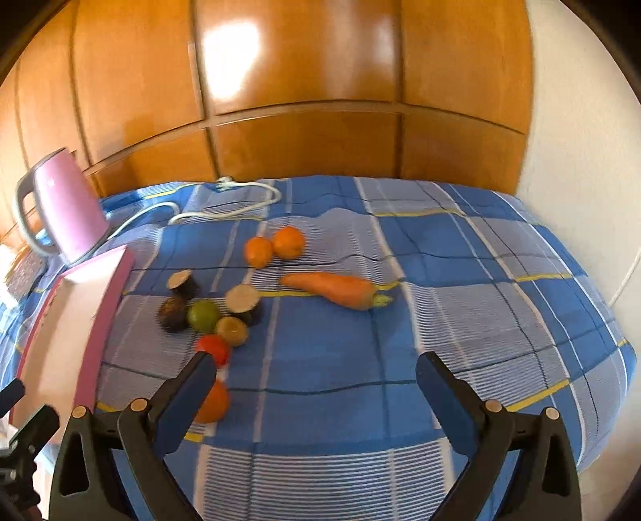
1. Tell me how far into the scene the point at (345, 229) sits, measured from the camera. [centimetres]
33.0cm
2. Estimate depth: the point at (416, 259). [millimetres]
279mm
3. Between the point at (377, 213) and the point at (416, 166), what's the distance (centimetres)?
22.4cm
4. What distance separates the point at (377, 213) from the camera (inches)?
14.5in
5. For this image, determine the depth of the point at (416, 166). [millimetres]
474mm
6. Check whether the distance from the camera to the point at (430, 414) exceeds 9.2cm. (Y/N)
Y
